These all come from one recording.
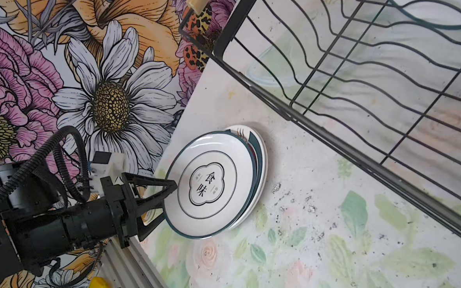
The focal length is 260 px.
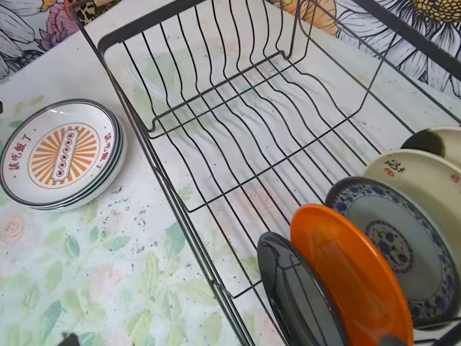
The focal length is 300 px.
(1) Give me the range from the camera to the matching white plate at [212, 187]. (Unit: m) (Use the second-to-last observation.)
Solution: 0.474
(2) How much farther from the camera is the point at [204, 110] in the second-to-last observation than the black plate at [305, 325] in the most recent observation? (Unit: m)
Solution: 0.343
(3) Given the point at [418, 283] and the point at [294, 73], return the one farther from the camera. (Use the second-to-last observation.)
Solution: point at [294, 73]
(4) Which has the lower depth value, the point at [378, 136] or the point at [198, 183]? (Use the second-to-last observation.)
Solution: point at [378, 136]
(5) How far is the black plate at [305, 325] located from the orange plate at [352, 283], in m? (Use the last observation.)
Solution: 0.059
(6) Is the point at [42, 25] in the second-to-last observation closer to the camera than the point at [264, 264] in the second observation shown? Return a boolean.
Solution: False
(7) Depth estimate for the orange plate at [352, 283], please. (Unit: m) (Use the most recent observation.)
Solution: 0.287
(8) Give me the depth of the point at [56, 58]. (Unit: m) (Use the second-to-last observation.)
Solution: 0.585
